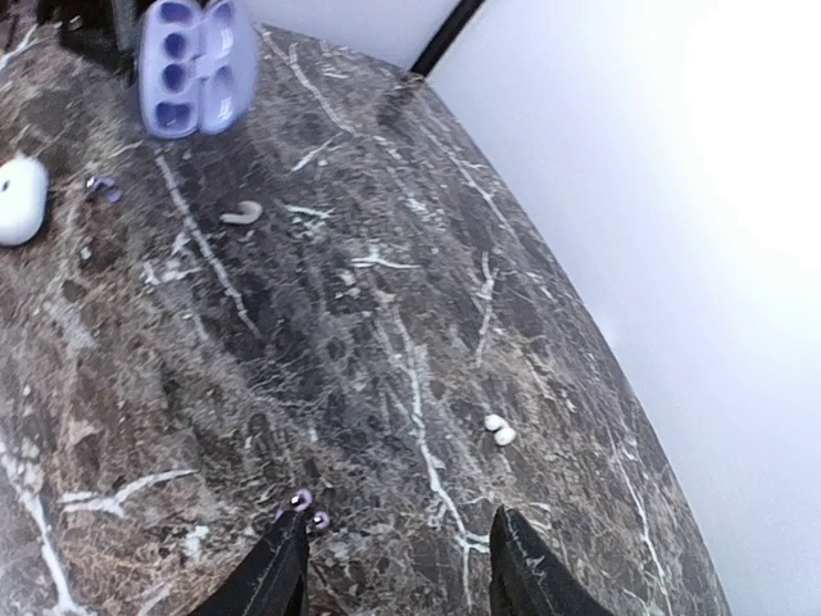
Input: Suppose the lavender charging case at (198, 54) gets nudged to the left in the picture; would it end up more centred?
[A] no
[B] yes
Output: [A]
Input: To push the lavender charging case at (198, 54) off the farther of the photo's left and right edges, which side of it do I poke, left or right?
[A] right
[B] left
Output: [B]
